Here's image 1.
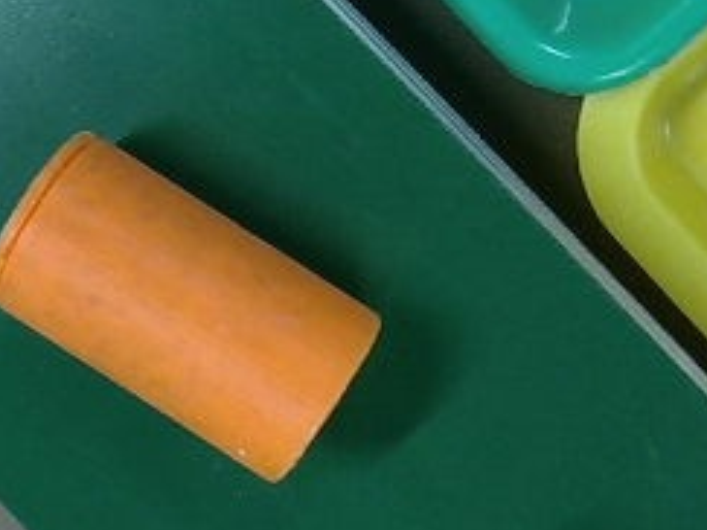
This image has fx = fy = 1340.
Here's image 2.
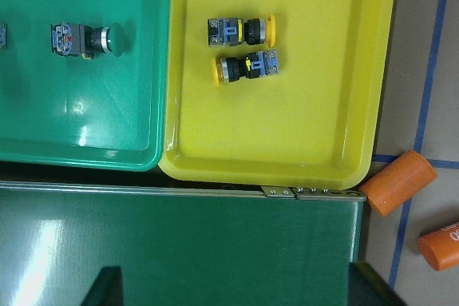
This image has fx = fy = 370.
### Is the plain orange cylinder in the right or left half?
Right.

